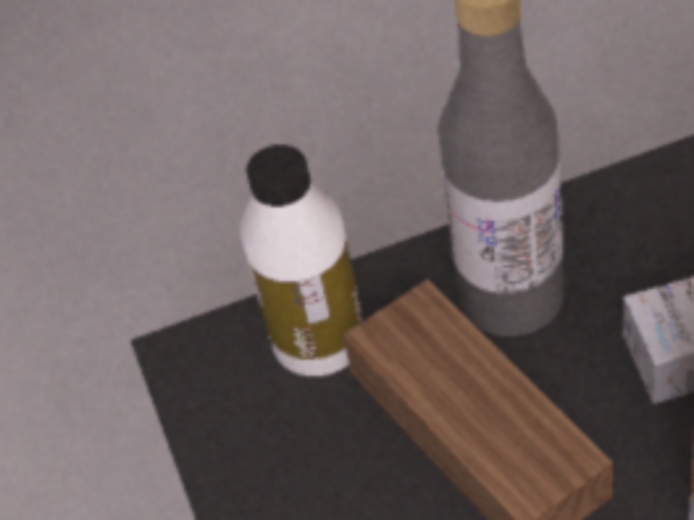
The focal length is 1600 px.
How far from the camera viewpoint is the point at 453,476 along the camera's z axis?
2.715 ft

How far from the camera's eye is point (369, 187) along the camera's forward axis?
207.8cm

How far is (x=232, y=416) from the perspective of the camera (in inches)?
34.62

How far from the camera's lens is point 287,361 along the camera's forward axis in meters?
0.887

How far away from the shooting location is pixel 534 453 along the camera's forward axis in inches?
31.39

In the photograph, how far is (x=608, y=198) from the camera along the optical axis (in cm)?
94.1

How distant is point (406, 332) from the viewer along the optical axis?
0.855m
